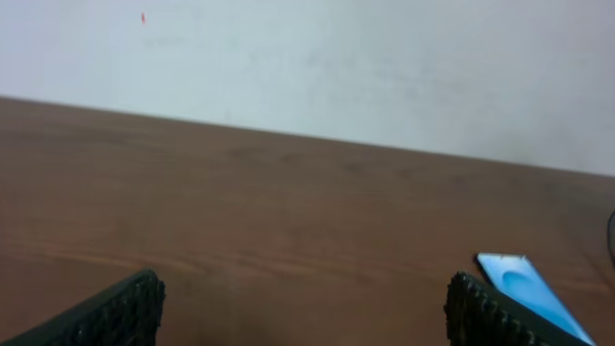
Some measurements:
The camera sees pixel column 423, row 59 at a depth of 589 millimeters.
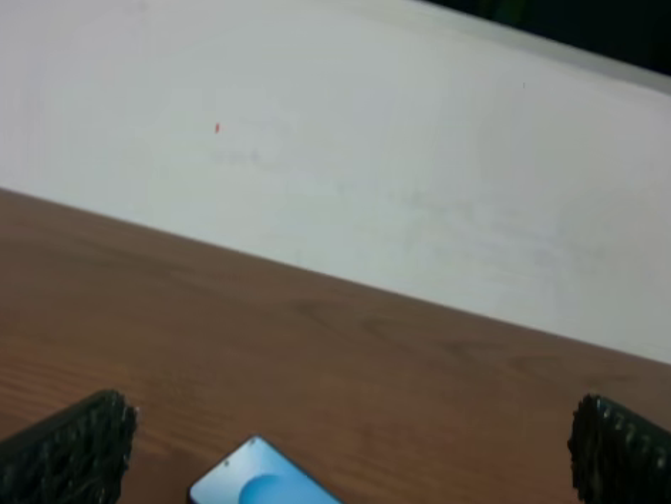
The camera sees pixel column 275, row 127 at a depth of 591 millimeters.
